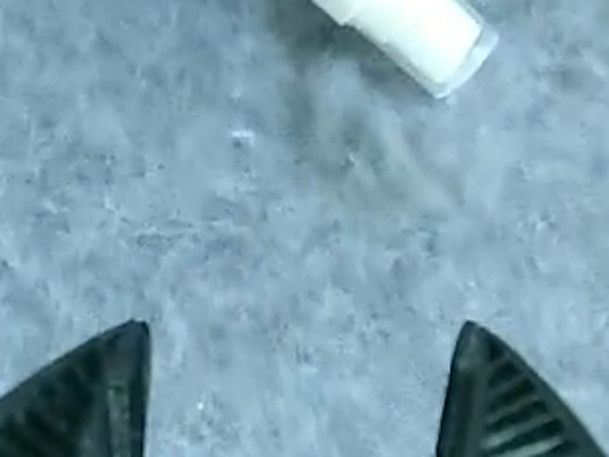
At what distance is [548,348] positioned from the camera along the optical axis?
0.206 meters

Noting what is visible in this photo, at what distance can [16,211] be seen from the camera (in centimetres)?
18.6

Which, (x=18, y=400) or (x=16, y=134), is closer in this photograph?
(x=18, y=400)

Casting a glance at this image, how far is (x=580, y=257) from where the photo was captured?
205 millimetres

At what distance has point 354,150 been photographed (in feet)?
0.639

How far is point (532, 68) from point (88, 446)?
0.441 ft

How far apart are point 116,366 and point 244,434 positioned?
0.292 ft

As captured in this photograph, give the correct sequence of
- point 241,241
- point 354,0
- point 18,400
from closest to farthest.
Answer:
point 18,400
point 354,0
point 241,241

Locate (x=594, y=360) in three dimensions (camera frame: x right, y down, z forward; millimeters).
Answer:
(64, 29, 208)

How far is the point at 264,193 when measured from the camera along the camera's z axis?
19.3cm

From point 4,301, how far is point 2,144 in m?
0.034

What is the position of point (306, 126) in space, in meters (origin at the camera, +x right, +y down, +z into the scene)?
(0.000, -0.022, 0.193)

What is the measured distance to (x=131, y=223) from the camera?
0.623 feet

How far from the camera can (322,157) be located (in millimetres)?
194

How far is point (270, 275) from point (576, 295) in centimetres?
6.8

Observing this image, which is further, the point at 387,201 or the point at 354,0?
the point at 387,201

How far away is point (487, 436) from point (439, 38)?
98mm

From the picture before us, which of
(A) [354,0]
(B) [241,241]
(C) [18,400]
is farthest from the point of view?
(B) [241,241]

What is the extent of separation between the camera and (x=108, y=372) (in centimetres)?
11.3

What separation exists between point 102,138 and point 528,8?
96 mm

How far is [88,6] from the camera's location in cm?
18.3

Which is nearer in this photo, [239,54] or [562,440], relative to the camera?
[562,440]

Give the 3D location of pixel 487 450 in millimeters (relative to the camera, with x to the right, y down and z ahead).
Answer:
(20, 24, 103)
